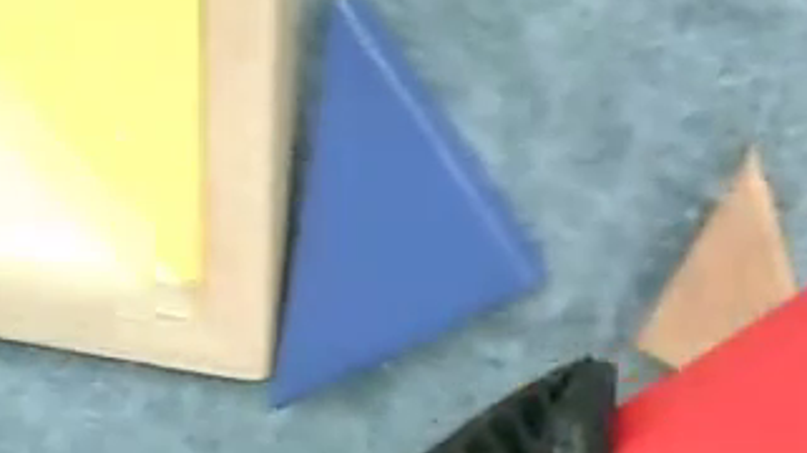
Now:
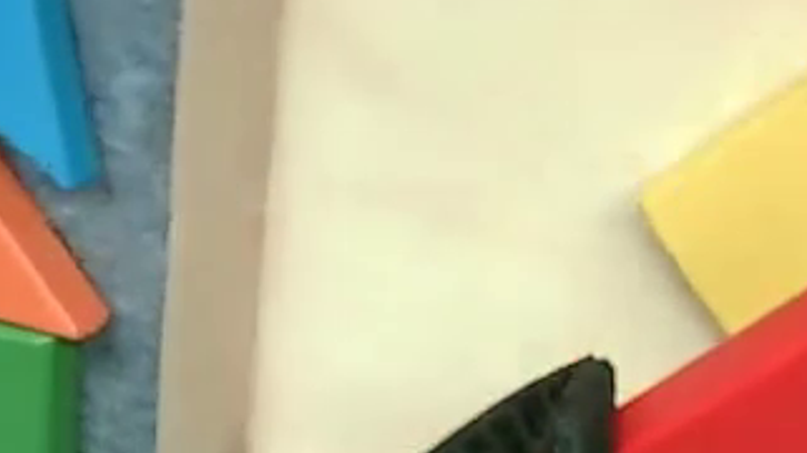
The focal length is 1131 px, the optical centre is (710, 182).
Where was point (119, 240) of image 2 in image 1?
out of view
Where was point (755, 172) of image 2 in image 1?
out of view
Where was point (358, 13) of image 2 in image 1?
out of view
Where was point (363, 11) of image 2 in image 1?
out of view
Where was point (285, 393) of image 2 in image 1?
out of view
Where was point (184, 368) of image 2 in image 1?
out of view
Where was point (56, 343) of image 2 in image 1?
out of view
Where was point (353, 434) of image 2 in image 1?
out of view
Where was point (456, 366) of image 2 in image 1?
out of view
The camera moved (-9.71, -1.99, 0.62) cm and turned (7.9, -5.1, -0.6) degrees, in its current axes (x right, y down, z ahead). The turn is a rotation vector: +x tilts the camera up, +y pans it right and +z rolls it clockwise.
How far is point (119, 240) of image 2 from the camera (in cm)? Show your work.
In image 1: out of view, so can't triangulate
Depth ≈ 17.0 cm
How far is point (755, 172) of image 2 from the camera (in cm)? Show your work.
In image 1: out of view, so can't triangulate
Depth ≈ 14.8 cm
